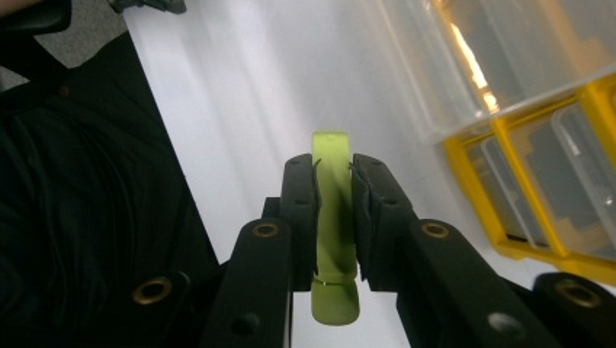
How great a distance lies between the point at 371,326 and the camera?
387mm

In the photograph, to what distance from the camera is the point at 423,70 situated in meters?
0.381

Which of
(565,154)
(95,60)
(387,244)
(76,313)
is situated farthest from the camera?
(95,60)

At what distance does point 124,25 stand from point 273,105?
1.072 metres

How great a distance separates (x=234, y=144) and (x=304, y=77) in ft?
0.414

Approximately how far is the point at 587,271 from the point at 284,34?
0.404m

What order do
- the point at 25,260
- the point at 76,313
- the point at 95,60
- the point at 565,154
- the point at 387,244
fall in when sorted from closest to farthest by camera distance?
the point at 387,244 < the point at 565,154 < the point at 25,260 < the point at 76,313 < the point at 95,60

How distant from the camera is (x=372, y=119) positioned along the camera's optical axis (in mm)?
405

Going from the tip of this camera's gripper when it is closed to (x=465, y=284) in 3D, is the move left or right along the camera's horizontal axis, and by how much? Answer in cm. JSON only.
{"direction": "right", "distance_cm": 1.9}

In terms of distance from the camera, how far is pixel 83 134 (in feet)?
1.474

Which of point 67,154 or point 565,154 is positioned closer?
point 565,154

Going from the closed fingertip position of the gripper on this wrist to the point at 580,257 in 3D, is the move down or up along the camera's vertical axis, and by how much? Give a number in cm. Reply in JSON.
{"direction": "down", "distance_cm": 6.2}

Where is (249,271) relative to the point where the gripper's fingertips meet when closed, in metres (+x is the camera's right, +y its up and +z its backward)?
(-0.020, -0.012, 0.054)

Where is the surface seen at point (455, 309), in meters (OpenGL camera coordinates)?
(0.024, -0.022, -0.050)

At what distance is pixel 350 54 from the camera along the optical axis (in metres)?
0.412

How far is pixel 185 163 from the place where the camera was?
1.353 ft

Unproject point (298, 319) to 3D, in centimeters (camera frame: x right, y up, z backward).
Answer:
(-1.1, -18.1, -38.9)

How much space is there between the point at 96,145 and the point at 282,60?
11.57 inches

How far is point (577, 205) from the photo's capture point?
0.789 feet

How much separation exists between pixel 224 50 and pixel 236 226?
23.6 centimetres

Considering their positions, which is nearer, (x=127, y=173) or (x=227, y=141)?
(x=227, y=141)

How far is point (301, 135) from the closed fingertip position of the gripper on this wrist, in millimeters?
302

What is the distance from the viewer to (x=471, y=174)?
367mm

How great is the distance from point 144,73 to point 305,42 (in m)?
0.245

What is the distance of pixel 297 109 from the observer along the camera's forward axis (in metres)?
0.411

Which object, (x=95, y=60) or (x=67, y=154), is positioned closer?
(x=67, y=154)

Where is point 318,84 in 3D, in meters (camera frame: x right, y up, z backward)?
(0.015, 0.116, -0.412)
